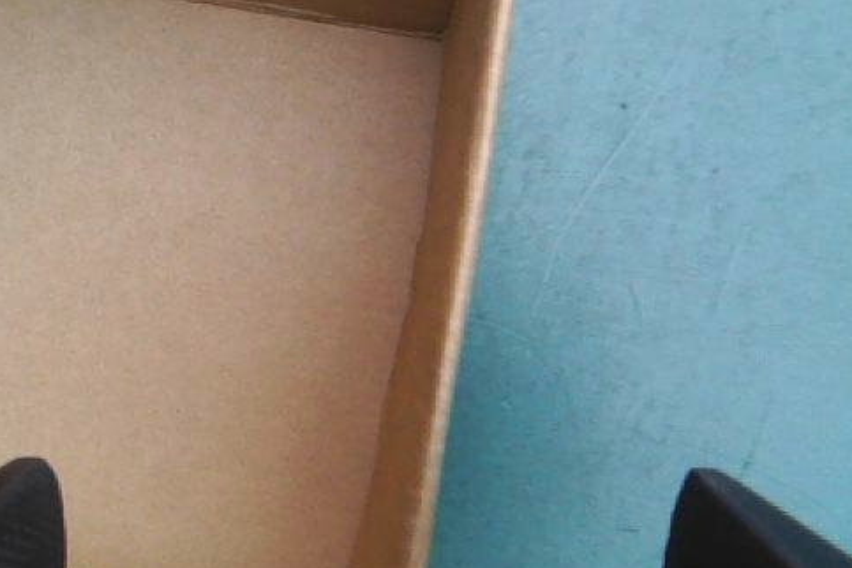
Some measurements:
> Sliding the teal-green cover @ x=699, y=293 straight sideways out of the frame, which way is the longer trip, right or left?
left
> If you guide a person sharing the camera's view toward the box @ x=142, y=177 by clock directions, with 12 straight ahead, is it closer to 9 o'clock or 3 o'clock?
9 o'clock
